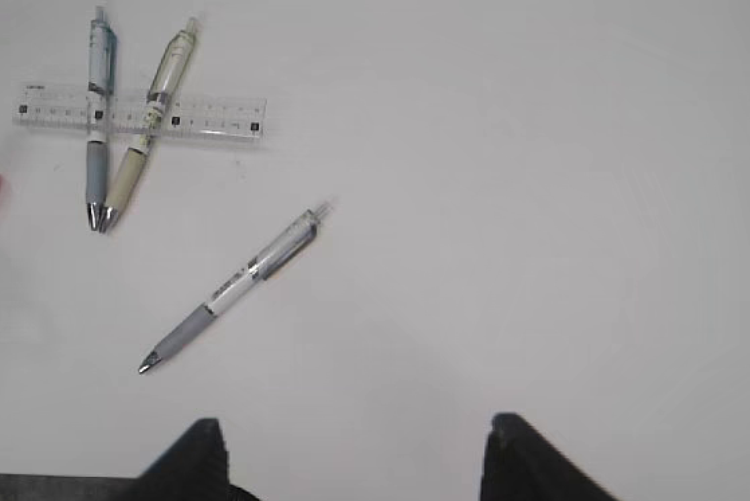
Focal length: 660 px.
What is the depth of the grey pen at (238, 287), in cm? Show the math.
Real span ≈ 14.8 cm
Edge pixels: (143, 372), (329, 207)
Span in the image = √((329 - 143)² + (372 - 207)²) = 249 px
Depth = focal length · real span / span in the image = 660 · 14.8 / 249 = 39.2 cm
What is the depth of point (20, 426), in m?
0.397
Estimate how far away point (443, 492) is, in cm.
36.9
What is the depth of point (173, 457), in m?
0.100
